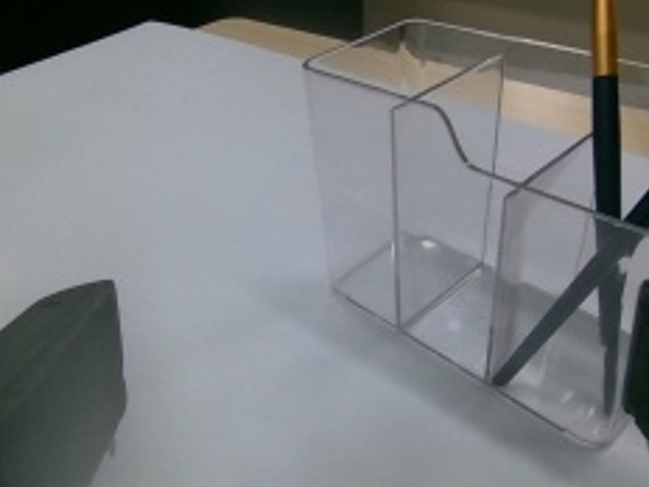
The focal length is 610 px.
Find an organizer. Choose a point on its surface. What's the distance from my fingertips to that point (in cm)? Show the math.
Where the fingertips would meet: pixel (368, 316), depth ~ 11.2 cm
Organizer: pixel (468, 228), depth ~ 18.3 cm
Forward = object depth - fingertip depth = 18.3 - 11.2 = 7.1 cm
Right of the fingertips ~ 3.6 cm
Down from the fingertips ~ -2.1 cm
Straight-line distance = sqrt(forward**2 + right**2 + down**2) = sqrt(7.1**2 + 3.6**2 + (-2.1)**2) = 8.2 cm
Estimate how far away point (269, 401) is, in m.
0.223
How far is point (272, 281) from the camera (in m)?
0.276
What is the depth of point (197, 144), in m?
0.393
